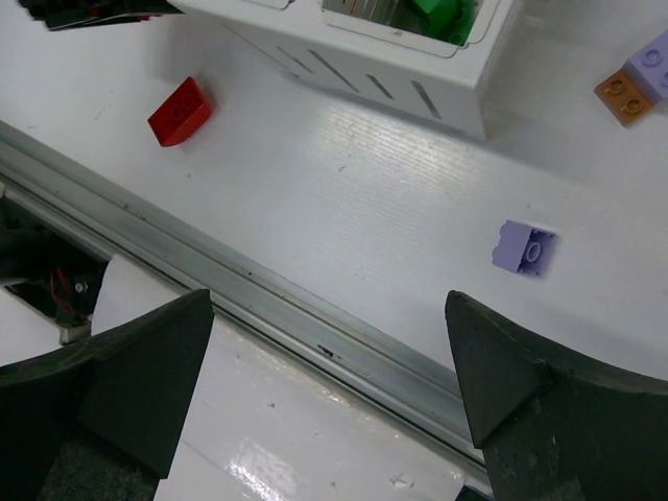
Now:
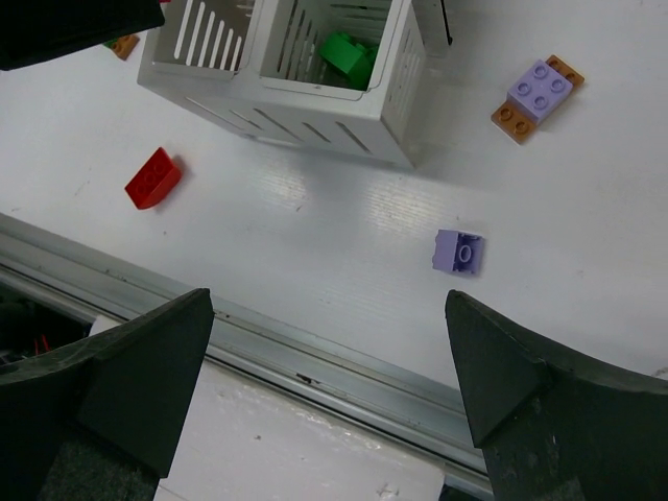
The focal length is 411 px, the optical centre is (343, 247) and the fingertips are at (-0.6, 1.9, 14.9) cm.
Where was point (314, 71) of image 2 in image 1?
[384, 4]
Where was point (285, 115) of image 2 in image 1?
[347, 63]
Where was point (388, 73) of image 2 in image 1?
[497, 27]
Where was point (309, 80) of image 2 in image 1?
[381, 19]
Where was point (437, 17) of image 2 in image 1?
out of view
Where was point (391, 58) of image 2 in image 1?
[505, 4]
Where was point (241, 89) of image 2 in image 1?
[296, 22]
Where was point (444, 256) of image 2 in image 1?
[508, 252]
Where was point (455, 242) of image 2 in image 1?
[526, 239]
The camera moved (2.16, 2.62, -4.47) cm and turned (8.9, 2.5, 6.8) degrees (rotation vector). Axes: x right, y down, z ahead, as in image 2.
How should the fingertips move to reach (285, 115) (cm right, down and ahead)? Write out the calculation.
In image 1: (347, 63)
Lens distortion: small
Without the rotation = (347, 63) rotated by (-8.9, -2.5, -6.8) degrees = (312, 137)
Shift in x = 312 - 285 = 27 px
Pixels from centre = 312 - 343 = -31 px
Depth = (focal length * move right - pixels from centre * move ahead) / shift = (411 * 2.16 - (-31) * (-4.47)) / 27 = (887.76 - 138.57) / 27 = 749.19 / 27 = 27.7 cm
Right of the camera = (x - centre x) * depth / focal length = (285 - 343) * 27.7 / 411 = -3.9 cm
Down from the camera = (y - centre y) * depth / focal length = (115 - 247) * 27.7 / 411 = -8.9 cm
Offset = (right, down, depth) - fingertips = (-3.9, -8.9, 27.7) - (-0.6, 1.9, 14.9) = (-3.3, -10.8, 12.8) cm
Between the fingers? no
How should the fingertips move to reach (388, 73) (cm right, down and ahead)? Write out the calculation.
In image 1: (497, 27)
Lens distortion: small
Without the rotation = (497, 27) rotated by (-8.9, -2.5, -6.8) degrees = (446, 92)
Shift in x = 446 - 388 = 58 px
Pixels from centre = 446 - 343 = 103 px
Depth = (focal length * move right - pixels from centre * move ahead) / shift = (411 * 2.16 - 103 * (-4.47)) / 58 = (887.76 - (-460.41)) / 58 = 1348.17 / 58 = 23.2 cm
Right of the camera = (x - centre x) * depth / focal length = (388 - 343) * 23.2 / 411 = 2.5 cm
Down from the camera = (y - centre y) * depth / focal length = (73 - 247) * 23.2 / 411 = -9.8 cm
Offset = (right, down, depth) - fingertips = (2.5, -9.8, 23.2) - (-0.6, 1.9, 14.9) = (3.1, -11.7, 8.3) cm
Between the fingers? no
